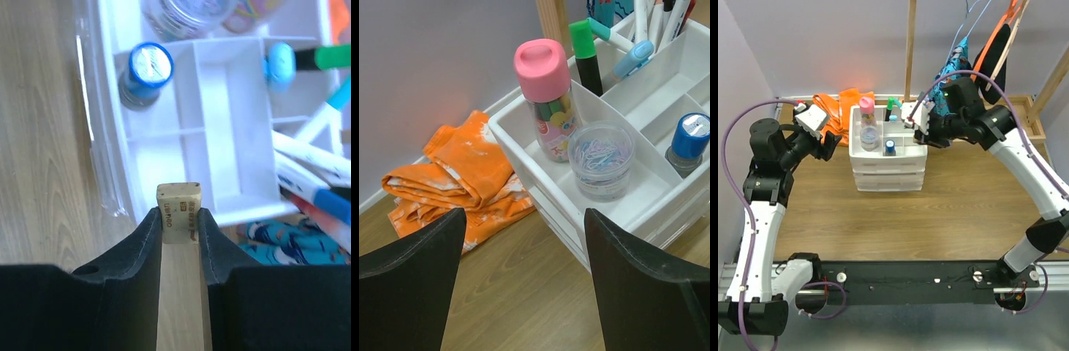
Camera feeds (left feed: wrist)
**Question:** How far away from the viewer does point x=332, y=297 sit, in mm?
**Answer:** Around 30 millimeters

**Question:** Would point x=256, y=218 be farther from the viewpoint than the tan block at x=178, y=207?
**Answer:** Yes

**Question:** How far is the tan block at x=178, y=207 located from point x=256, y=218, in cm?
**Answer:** Around 9 centimeters

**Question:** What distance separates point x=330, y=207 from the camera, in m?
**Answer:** Around 0.17 meters

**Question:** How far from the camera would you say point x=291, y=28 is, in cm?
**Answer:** Around 24 centimeters

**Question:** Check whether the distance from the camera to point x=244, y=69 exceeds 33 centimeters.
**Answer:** No

